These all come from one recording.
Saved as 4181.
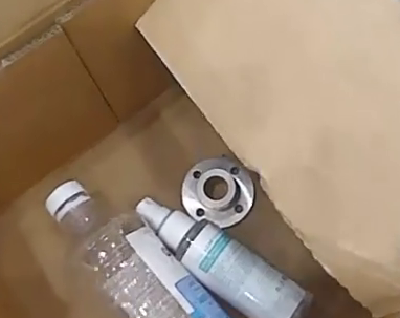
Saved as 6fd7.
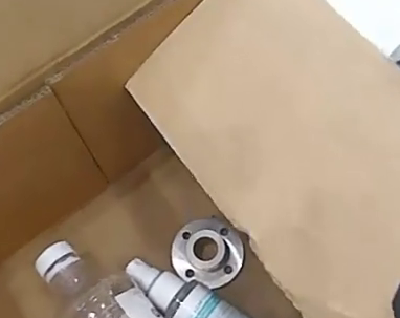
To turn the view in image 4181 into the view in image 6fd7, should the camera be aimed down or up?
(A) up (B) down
(A)
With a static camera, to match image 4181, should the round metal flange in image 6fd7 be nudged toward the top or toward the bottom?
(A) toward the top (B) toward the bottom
(A)
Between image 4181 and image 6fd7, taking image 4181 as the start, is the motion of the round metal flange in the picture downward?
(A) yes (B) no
(A)
